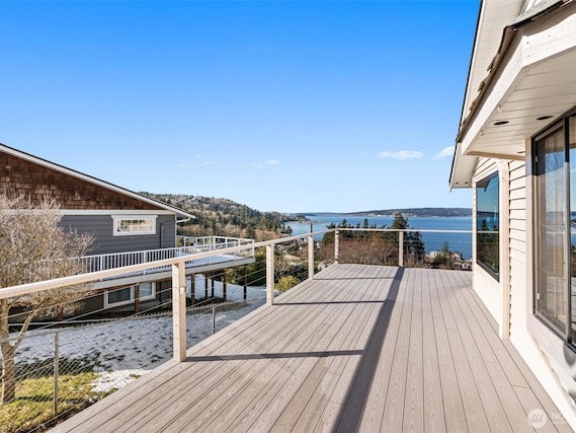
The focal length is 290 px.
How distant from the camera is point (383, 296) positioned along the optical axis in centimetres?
481

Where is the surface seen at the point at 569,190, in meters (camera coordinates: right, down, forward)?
(1.71, -0.16, 1.73)

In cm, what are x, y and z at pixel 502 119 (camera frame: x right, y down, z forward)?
(141, -64, 189)

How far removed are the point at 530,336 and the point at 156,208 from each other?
11.9m

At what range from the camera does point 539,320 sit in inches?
85.4

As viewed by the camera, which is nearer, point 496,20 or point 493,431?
point 493,431

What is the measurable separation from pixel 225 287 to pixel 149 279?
169 inches

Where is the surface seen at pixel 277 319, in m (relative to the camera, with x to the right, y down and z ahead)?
(-0.12, 1.29, 3.67)

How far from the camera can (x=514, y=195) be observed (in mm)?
2982

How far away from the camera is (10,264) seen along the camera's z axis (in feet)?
21.3

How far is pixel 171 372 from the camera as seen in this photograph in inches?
93.7

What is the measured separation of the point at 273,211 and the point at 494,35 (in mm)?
27421

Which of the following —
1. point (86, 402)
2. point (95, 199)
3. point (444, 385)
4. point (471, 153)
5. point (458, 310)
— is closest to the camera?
point (444, 385)

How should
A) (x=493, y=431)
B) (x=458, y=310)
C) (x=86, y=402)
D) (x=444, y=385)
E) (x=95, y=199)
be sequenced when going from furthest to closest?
1. (x=95, y=199)
2. (x=86, y=402)
3. (x=458, y=310)
4. (x=444, y=385)
5. (x=493, y=431)

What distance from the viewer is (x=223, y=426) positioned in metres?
1.76

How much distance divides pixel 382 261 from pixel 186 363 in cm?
677

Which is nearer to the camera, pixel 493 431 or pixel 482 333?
pixel 493 431

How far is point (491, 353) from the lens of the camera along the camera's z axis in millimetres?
2800

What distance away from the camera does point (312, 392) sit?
2.12 metres

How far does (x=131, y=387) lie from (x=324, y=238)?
10.2m

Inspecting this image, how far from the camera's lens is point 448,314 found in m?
3.94

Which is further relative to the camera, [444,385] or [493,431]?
[444,385]

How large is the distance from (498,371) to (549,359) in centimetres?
56
